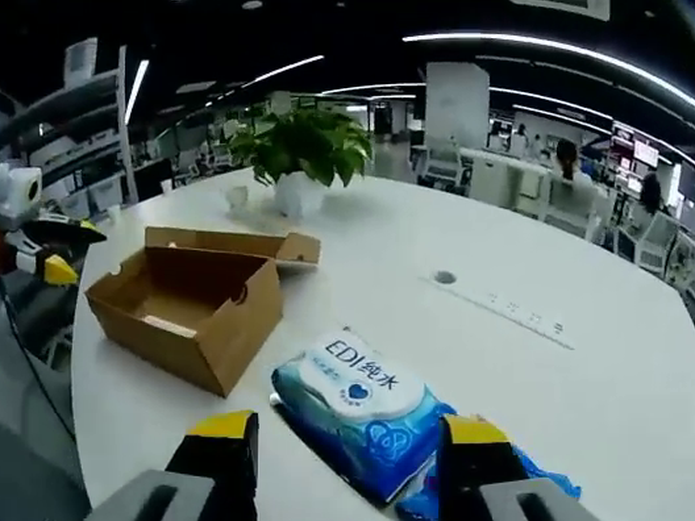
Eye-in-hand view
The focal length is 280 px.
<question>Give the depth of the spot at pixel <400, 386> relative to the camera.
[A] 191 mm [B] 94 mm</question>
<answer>[A] 191 mm</answer>
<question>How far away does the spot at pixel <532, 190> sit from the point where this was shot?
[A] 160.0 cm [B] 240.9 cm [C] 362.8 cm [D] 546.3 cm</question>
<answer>[C] 362.8 cm</answer>
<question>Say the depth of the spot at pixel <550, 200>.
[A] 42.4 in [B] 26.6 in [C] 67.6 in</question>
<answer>[C] 67.6 in</answer>
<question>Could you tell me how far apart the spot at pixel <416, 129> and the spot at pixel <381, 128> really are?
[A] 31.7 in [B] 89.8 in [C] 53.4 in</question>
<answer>[A] 31.7 in</answer>
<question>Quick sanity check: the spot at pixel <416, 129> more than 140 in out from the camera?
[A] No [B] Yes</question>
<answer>[B] Yes</answer>
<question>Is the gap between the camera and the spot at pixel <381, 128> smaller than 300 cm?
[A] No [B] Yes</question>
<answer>[A] No</answer>
